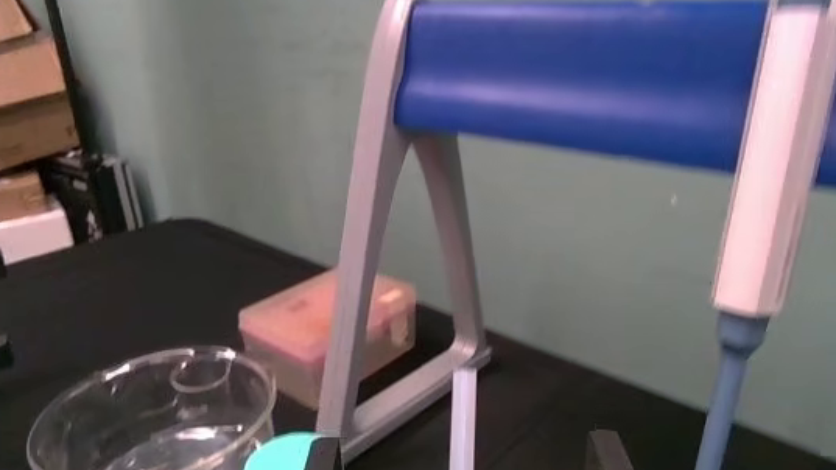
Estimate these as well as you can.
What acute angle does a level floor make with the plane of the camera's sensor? 69 deg
